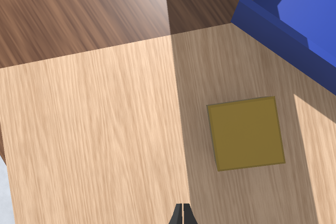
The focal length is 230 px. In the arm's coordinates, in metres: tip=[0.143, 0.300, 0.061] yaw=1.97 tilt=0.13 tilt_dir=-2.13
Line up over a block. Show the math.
Block: at (245, 134)
Where the gripper would land: (187, 174)
Offset right in the image ≈ 0.036 m
Offset up in the image ≈ 0.035 m
Image right, in the arm's axes = (cos(yaw), sin(yaw)) = (cos(1.97), sin(1.97)) = (-0.389, 0.921)
Image up, in the arm's axes = (-sin(yaw), cos(yaw)) = (-0.921, -0.389)
Move = offset right × image right + offset up × image up = 0.036 × (-0.389, 0.921) + 0.035 × (-0.921, -0.389) = (-0.046, 0.020) m
Goal = tip + move = (0.143, 0.300) + (-0.046, 0.020) = (0.097, 0.320) m
Distance to move = √((-0.046)² + 0.020²) = 0.050 m
Lined up before the move (within 0.02 m)? 0.050 ≥ 0.02, so no
